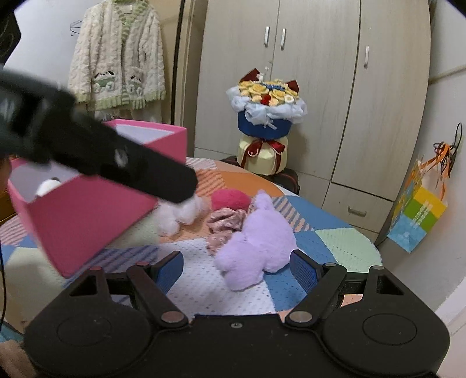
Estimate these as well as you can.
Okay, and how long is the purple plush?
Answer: about 101 millimetres
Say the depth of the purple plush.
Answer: about 228 millimetres
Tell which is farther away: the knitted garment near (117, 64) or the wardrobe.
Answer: the knitted garment
